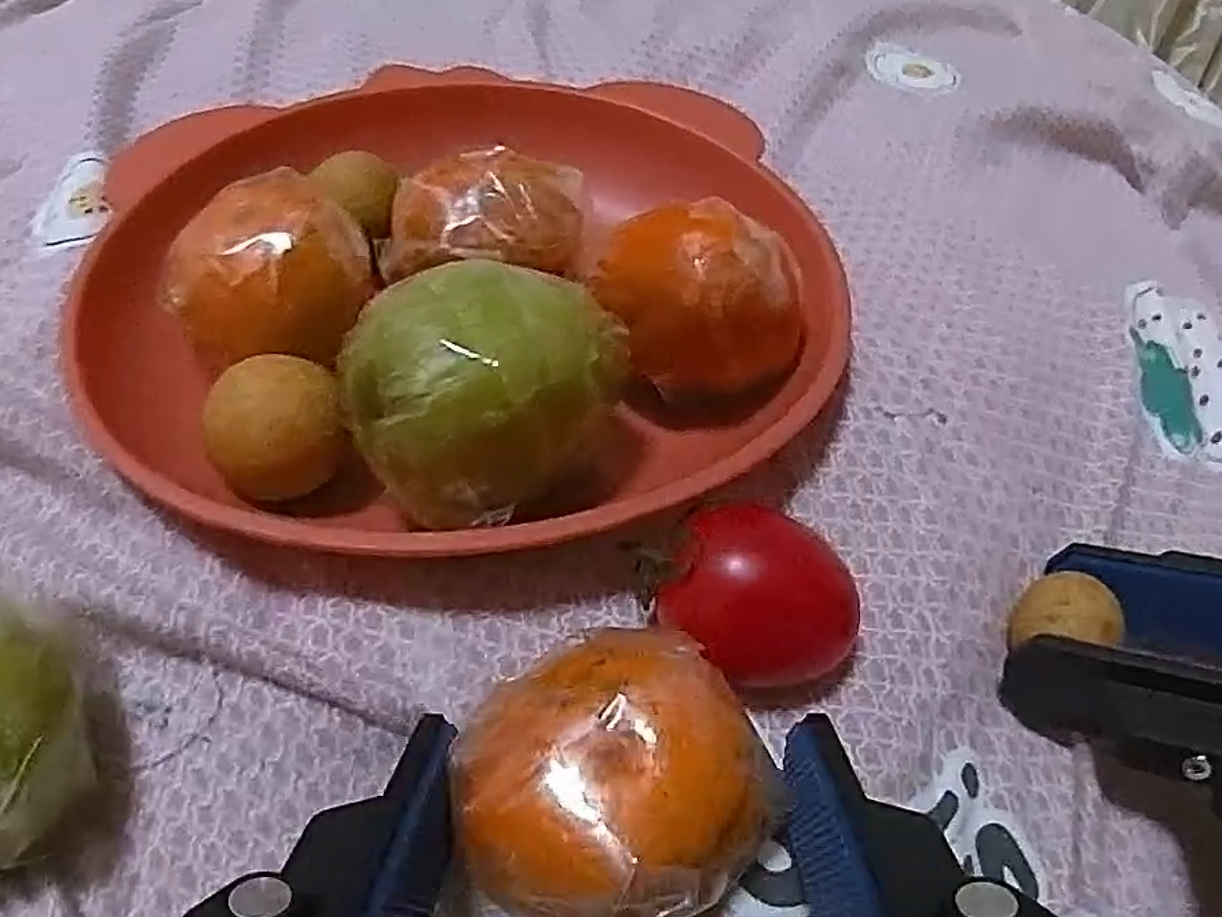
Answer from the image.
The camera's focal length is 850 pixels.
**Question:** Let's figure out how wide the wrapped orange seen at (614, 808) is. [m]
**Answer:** 0.041

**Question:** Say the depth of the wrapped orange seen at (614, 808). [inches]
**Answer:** 3.8

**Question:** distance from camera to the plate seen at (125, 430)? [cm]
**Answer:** 12.7

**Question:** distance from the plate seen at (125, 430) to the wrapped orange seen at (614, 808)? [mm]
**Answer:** 102

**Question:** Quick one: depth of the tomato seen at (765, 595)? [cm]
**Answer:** 12.3

